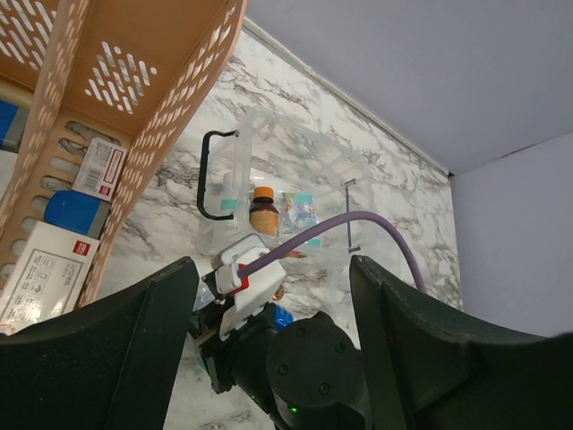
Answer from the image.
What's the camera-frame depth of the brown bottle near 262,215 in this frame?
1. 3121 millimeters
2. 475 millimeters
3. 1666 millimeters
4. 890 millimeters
2. 475 millimeters
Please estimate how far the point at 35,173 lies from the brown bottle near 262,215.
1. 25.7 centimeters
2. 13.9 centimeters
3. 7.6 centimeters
1. 25.7 centimeters
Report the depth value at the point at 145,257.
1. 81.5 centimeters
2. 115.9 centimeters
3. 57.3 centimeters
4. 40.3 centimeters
4. 40.3 centimeters
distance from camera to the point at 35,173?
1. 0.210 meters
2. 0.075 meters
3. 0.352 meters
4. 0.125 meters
3. 0.352 meters
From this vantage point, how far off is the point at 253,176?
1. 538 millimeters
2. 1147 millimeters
1. 538 millimeters
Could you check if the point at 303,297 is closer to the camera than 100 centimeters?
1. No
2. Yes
2. Yes
